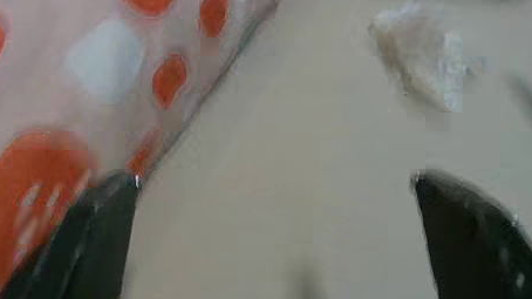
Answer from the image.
Report the longest visible dimension of the white tissue scrap at (418,51). Report lengths in cm. Reply in plain English.
around 6.4 cm

Quick one: depth of the white tissue scrap at (418,51)? Report lengths in cm. Reply in plain English.
About 25.7 cm.

